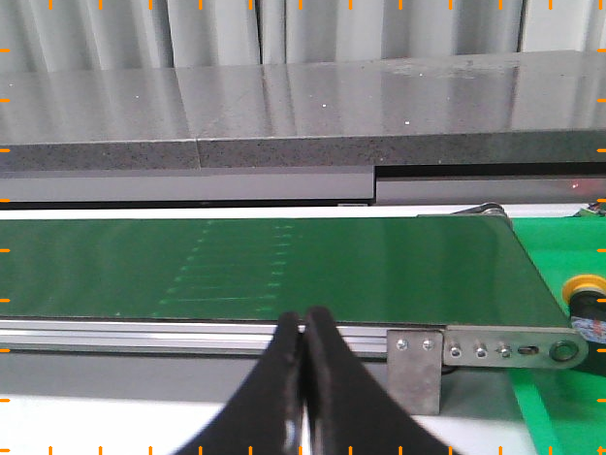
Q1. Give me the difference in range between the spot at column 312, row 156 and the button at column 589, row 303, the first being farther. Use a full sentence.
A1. The distance from the camera to the spot at column 312, row 156 minus the distance to the button at column 589, row 303 comes out to 22.2 cm.

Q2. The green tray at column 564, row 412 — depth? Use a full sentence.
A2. Relative to the camera, the green tray at column 564, row 412 sits at a depth of 31.8 cm.

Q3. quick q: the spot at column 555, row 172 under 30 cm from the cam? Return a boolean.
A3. False

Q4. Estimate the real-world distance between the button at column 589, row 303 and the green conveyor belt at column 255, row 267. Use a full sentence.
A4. As the crow flies, the button at column 589, row 303 to the green conveyor belt at column 255, row 267 is 25.5 cm.

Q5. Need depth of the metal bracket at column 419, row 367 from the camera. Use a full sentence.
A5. Measured from the camera, the metal bracket at column 419, row 367 is 30.7 cm away.

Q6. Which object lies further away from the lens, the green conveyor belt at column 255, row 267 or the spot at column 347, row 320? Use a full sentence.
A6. Between the spot at column 347, row 320 and the green conveyor belt at column 255, row 267, the one that lies farther from the camera is the green conveyor belt at column 255, row 267.

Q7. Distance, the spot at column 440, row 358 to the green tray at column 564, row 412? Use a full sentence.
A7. The real-world distance between the spot at column 440, row 358 and the green tray at column 564, row 412 is approximately 9.5 cm.

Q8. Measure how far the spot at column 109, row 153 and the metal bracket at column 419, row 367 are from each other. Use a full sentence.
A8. A string stretched from the spot at column 109, row 153 to the metal bracket at column 419, row 367 would measure 48.3 cm.

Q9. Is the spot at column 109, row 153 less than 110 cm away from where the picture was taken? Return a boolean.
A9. True

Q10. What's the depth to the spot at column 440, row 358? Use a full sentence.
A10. In camera coordinates, the spot at column 440, row 358 has a depth of 30.2 cm.

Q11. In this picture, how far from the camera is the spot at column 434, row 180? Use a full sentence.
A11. The image puts the spot at column 434, row 180 at a depth of 60.5 cm.

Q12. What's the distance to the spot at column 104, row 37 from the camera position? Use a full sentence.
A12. The spot at column 104, row 37 sits 117.5 cm from the camera.

